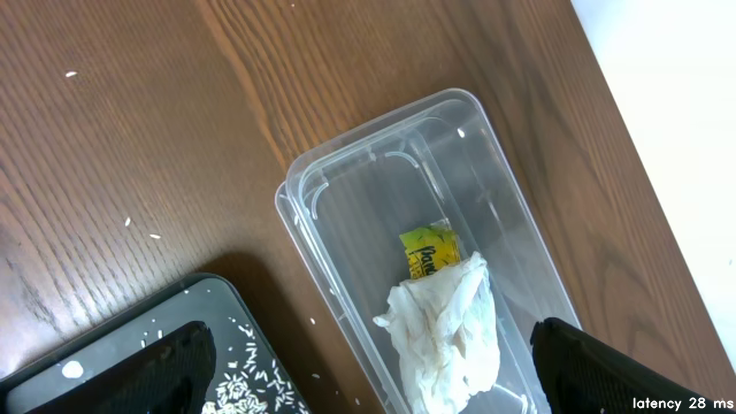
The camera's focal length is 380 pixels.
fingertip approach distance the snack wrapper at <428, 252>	19.4cm
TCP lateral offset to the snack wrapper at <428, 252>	5.0cm right
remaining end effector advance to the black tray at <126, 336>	12.9cm
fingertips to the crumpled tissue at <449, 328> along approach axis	15.6cm
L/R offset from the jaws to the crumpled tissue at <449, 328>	6.4cm right
